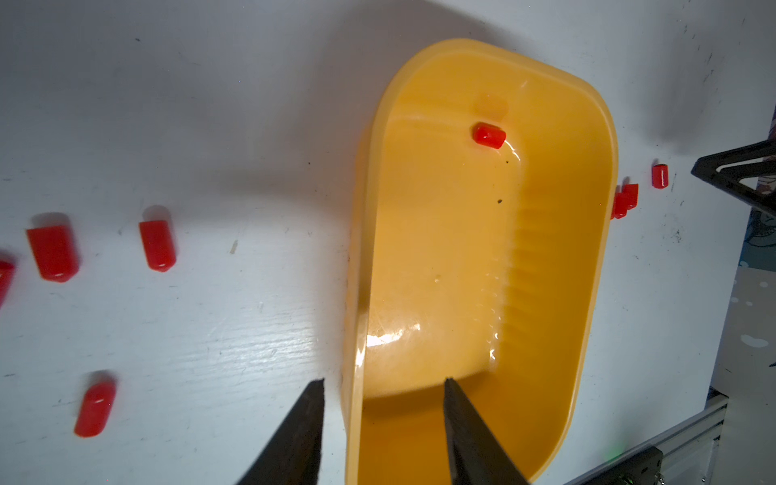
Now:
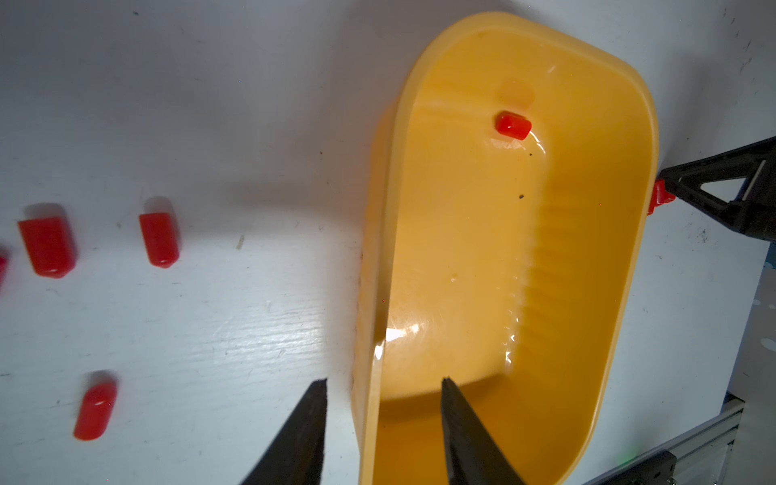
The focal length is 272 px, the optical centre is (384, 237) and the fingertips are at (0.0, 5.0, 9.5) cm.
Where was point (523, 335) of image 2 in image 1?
[505, 333]
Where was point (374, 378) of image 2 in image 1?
[357, 374]
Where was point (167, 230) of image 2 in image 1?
[165, 236]
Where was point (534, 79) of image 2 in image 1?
[506, 93]
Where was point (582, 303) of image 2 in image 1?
[557, 300]
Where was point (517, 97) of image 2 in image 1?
[492, 110]
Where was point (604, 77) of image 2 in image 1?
[565, 92]
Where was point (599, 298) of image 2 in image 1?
[571, 294]
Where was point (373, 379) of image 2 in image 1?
[356, 375]
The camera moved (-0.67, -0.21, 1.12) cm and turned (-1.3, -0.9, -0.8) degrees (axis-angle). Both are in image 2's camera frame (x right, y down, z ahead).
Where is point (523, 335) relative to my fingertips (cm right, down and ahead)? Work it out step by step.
Match in image 1: (505, 333)
Lens distortion: small
With the camera's turn undone = (505, 333) rotated by (1.3, 0.9, 0.8) degrees = (508, 328)
Disparity in x = 508 − 523 = -15 px
Pixels from centre = 508 − 384 = 124 px
Depth = (focal length × move right − pixels from centre × move ahead) ÷ disparity = (272 × (-0.67) − 124 × 1.12) ÷ (-15) = (-182.24 − 138.88) ÷ (-15) = -321.12 ÷ (-15) = 21.4 cm
Right of the camera ≈ 10.9 cm
Down from the camera ≈ 7.2 cm
From the fingertips = (right, down, depth) − fingertips = (10.9, 7.2, 21.4) − (0.0, 5.0, 9.5) = (10.9, 2.2, 11.9) cm
If I closed now, would that point be between the fingertips? no
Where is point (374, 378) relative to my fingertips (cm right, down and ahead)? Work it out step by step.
Match in image 1: (357, 374)
Lens distortion: small
With the camera's turn undone = (357, 374) rotated by (1.3, 0.9, 0.8) degrees = (360, 366)
Disparity in x = 360 − 374 = -14 px
Pixels from centre = 360 − 384 = -24 px
Depth = (focal length × move right − pixels from centre × move ahead) ÷ disparity = (272 × (-0.67) − (-24) × 1.12) ÷ (-14) = (-182.24 − (-26.88)) ÷ (-14) = -155.36 ÷ (-14) = 11.1 cm
Right of the camera ≈ -0.4 cm
Down from the camera ≈ 5.4 cm
From the fingertips = (right, down, depth) − fingertips = (-0.4, 5.4, 11.1) − (0.0, 5.0, 9.5) = (-0.4, 0.4, 1.6) cm
If I closed now, would that point be between the fingertips? maybe
